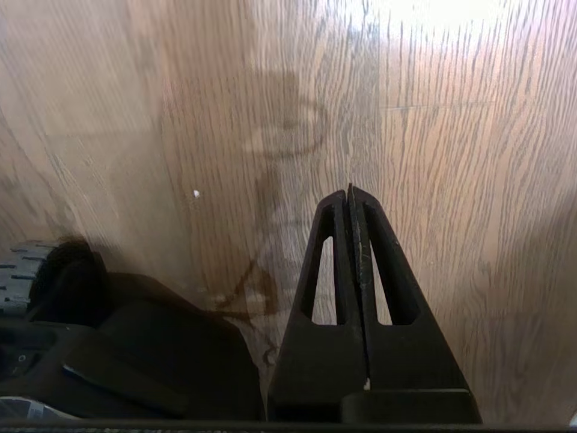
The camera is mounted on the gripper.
Please tell me the depth of point x=448, y=142 as seen from the camera.
1: 425 millimetres
2: 697 millimetres
3: 259 millimetres
=> 1
Compute the depth of point x=8, y=354 in camera coordinates.
1: 534 millimetres
2: 810 millimetres
3: 352 millimetres
4: 1229 millimetres
=> 3
Can you tell how far point x=286, y=207 is from the camera?
1: 889 millimetres
2: 489 millimetres
=> 2
How far off is point x=229, y=350 from whoever took this picture?
1: 294 millimetres
2: 150 millimetres
3: 575 millimetres
=> 3
point x=499, y=97 further from lens than point x=163, y=284
1: No
2: Yes
=> 1
what is distance of point x=15, y=181 to the camera
1: 981 millimetres
2: 249 millimetres
3: 494 millimetres
=> 3
Roughly how far is point x=163, y=284 from point x=448, y=142 in the actual scene?
1: 421 millimetres
2: 887 millimetres
=> 1
